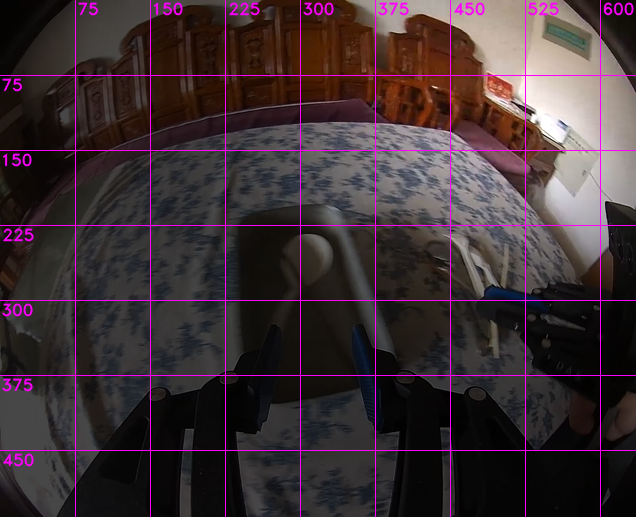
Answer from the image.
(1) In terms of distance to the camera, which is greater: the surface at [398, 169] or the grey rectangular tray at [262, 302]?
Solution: surface at [398, 169]
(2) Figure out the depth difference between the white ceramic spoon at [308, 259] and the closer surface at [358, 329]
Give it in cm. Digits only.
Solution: 16.4
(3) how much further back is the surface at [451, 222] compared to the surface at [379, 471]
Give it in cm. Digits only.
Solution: 19.6
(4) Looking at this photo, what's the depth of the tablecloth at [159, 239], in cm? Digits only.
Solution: 31.9
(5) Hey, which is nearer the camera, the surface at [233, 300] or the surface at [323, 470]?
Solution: surface at [323, 470]
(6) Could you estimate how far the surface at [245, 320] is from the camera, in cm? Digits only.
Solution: 21.8
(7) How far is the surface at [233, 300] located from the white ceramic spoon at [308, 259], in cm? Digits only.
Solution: 10.0
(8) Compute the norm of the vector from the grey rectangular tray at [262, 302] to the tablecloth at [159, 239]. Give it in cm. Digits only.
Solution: 20.8
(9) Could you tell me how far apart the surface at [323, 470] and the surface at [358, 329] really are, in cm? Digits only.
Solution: 16.5
